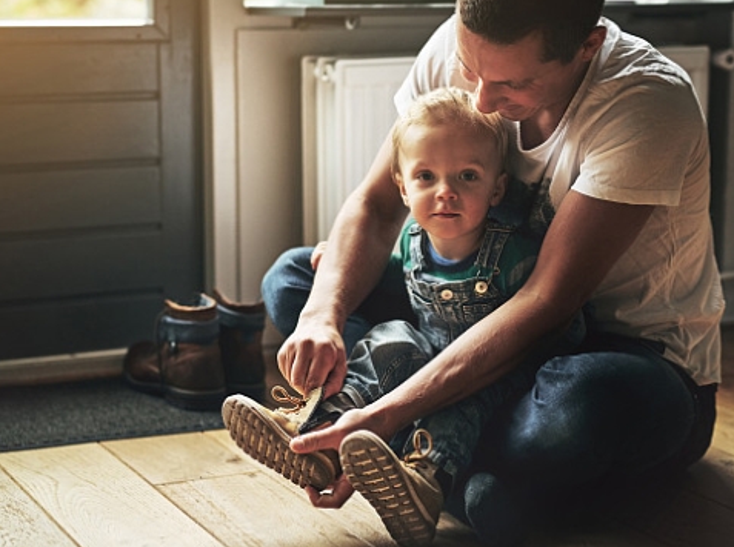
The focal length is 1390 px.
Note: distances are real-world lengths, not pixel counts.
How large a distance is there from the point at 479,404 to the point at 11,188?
1.19 metres

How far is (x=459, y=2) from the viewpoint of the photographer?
1.87m

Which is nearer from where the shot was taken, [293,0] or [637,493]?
[637,493]

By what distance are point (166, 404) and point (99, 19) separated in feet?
2.57

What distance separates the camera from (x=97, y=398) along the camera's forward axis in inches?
104

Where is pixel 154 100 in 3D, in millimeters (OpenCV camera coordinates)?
(-430, -350, 2820)

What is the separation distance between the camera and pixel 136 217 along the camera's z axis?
9.30 feet

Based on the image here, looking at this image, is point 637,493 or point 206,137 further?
point 206,137

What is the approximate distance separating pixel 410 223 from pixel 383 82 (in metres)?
0.72

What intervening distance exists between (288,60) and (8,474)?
1.09m

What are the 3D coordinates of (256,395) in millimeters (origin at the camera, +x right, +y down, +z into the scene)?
(-209, 231, 2643)

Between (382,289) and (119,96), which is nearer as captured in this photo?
(382,289)

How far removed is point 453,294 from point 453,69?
0.37 m

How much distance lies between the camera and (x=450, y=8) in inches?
116

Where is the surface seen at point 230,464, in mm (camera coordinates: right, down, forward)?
(-221, 309, 2260)

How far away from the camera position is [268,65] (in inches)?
112

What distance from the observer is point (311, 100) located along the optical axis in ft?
9.33

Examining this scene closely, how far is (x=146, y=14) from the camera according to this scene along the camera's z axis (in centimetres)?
280

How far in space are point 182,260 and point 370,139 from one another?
1.55ft

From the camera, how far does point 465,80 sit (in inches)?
83.5

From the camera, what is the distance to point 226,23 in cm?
280
